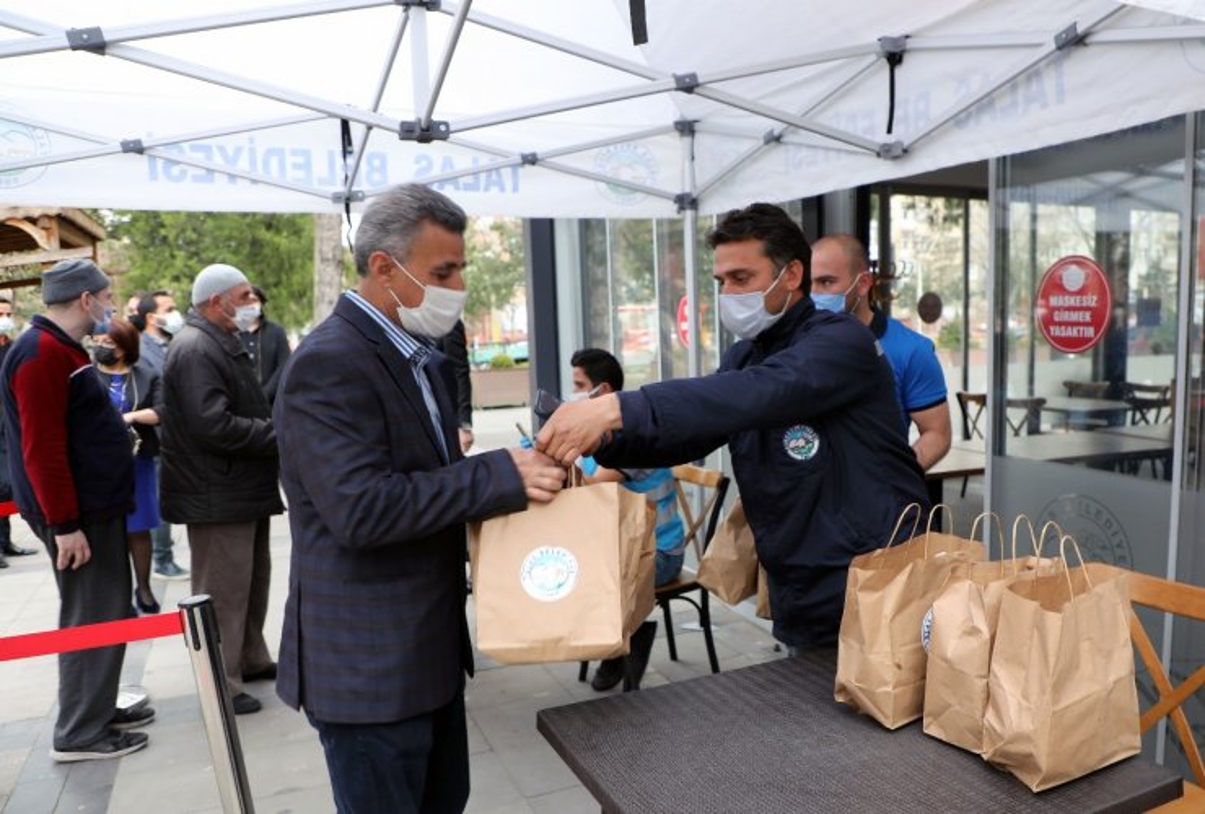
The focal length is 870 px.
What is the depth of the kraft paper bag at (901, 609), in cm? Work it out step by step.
Edges: (953, 533), (878, 724)
True span ≈ 35.8 cm
Span in pixels = √((953 - 878)² + (724 - 533)²) = 205 px
Depth = focal length × true span / span in pixels = 870 × 35.8 / 205 = 151.9 cm
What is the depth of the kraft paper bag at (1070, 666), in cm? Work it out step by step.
Edges: (1052, 569), (1052, 789)
True span ≈ 33.4 cm
Span in pixels = 789 - 569 = 220 px
Depth = focal length × true span / span in pixels = 870 × 33.4 / 220 = 132.1 cm
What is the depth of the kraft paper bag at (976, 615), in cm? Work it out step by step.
Edges: (1022, 515), (932, 736)
True span ≈ 38.7 cm
Span in pixels = √((1022 - 932)² + (736 - 515)²) = 239 px
Depth = focal length × true span / span in pixels = 870 × 38.7 / 239 = 140.9 cm
